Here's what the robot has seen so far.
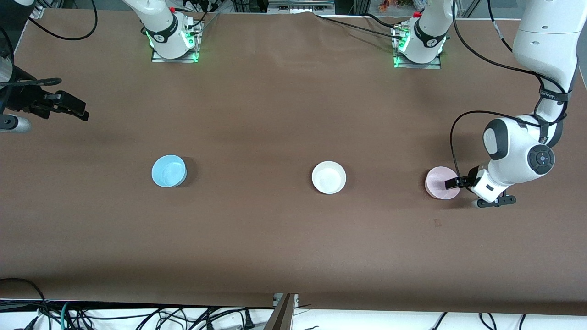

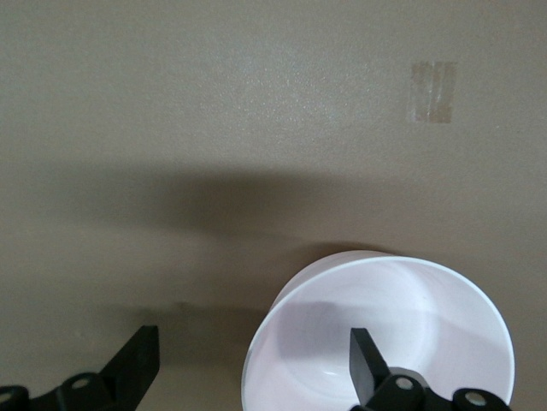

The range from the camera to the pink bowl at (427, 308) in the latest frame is 7.2 inches.
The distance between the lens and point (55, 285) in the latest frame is 6.9 inches.
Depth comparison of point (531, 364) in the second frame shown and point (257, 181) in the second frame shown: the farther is point (531, 364) in the second frame shown.
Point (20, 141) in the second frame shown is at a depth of 6.4 inches.
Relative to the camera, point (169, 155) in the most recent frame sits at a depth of 6.5 inches.
